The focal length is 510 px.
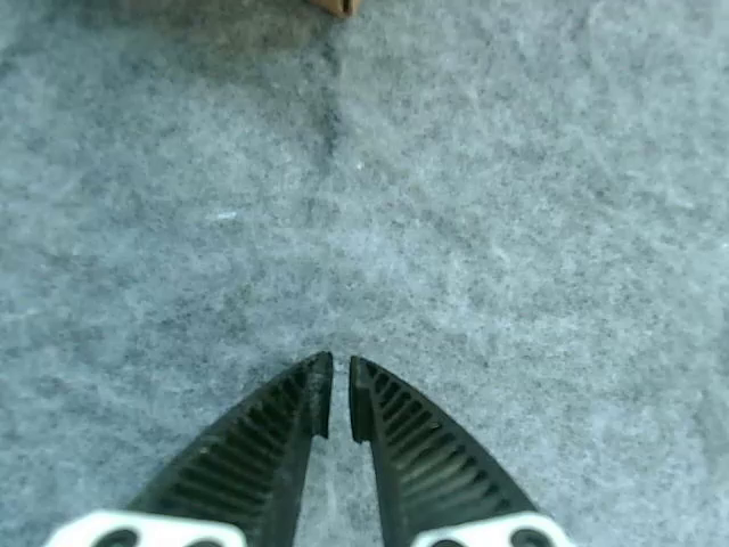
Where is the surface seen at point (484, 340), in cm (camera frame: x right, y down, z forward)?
(2.9, 1.8, 13.7)

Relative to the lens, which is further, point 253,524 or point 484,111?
point 484,111

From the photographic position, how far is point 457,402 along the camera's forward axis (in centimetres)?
13.5

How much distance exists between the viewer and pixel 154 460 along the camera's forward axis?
0.12 metres

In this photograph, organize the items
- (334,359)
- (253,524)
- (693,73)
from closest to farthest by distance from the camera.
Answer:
1. (253,524)
2. (334,359)
3. (693,73)

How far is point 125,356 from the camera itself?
127 mm

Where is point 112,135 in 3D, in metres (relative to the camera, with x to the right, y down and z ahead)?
(-0.069, -0.036, 0.135)

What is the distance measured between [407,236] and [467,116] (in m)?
0.04

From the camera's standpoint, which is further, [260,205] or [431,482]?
[260,205]

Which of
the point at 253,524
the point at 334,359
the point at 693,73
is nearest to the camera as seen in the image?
the point at 253,524

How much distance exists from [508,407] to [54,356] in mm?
115

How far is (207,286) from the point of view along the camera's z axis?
0.431ft

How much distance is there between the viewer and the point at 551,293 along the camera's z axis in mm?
141

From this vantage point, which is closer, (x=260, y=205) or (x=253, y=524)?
(x=253, y=524)

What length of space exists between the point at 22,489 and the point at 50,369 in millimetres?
29

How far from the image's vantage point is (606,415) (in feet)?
0.46

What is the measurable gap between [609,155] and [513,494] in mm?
104

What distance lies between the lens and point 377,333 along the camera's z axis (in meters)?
0.13

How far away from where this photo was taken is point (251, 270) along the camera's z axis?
0.436 feet

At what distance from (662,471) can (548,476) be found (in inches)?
1.24

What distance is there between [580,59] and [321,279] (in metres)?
0.10

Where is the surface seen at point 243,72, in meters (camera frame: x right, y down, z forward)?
(-0.037, -0.055, 0.141)

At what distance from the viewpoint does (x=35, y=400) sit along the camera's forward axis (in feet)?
0.41
